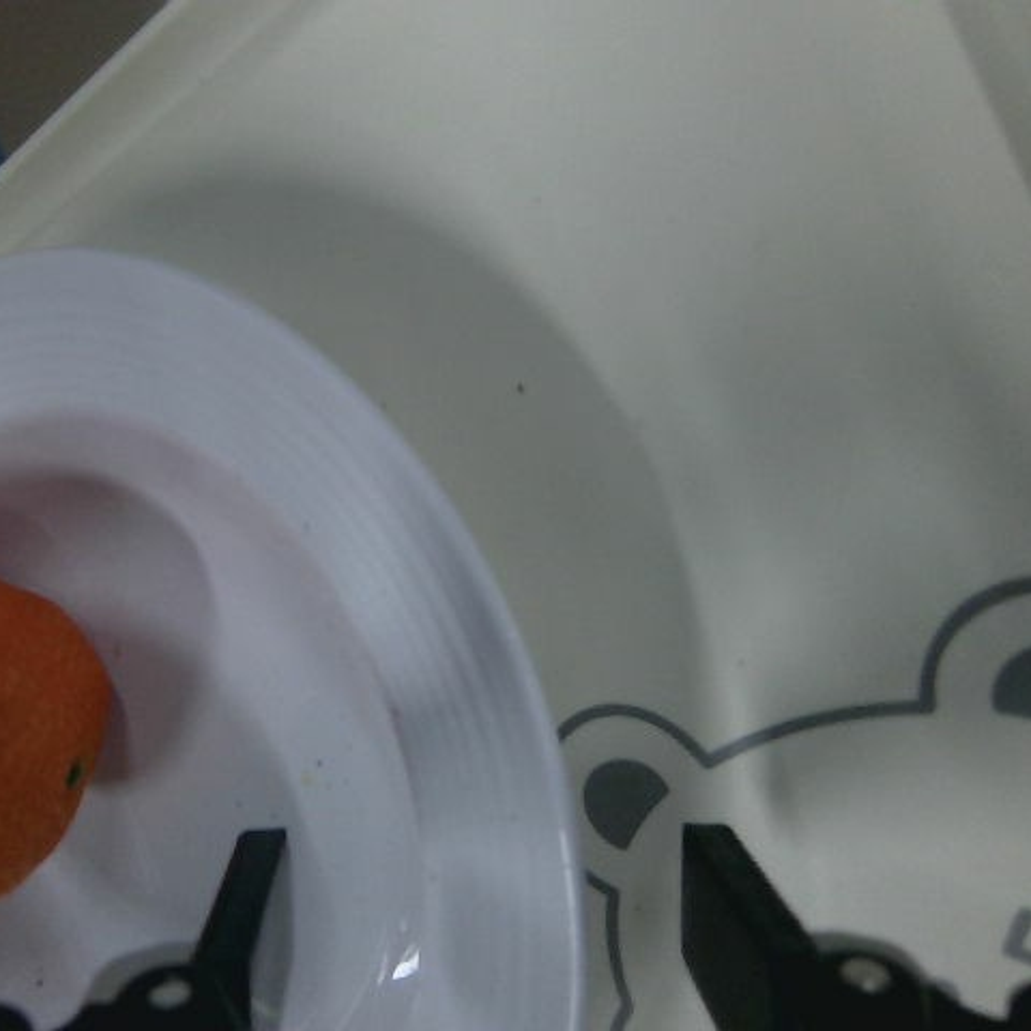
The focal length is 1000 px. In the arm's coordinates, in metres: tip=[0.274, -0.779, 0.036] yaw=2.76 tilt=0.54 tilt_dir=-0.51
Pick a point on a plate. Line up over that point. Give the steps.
Plate: pixel (86, 428)
Spot straight below the gripper: (526, 839)
Error right in the picture ≈ -0.089 m
Error up in the picture ≈ 0.075 m
Picture right, in the arm's axes = (cos(yaw), sin(yaw)) = (cos(2.76), sin(2.76)) = (-0.928, 0.372)
Picture up, in the arm's axes = (-sin(yaw), cos(yaw)) = (-0.372, -0.928)
Move = error right × picture right + error up × picture up = -0.089 × (-0.928, 0.372) + 0.075 × (-0.372, -0.928) = (0.055, -0.103) m
Target = tip + move = (0.274, -0.779) + (0.055, -0.103) = (0.329, -0.882) m
Length of the move = √(0.055² + (-0.103)²) = 0.117 m
Lined up before the move (within 0.02 m)? 0.117 ≥ 0.02, so no
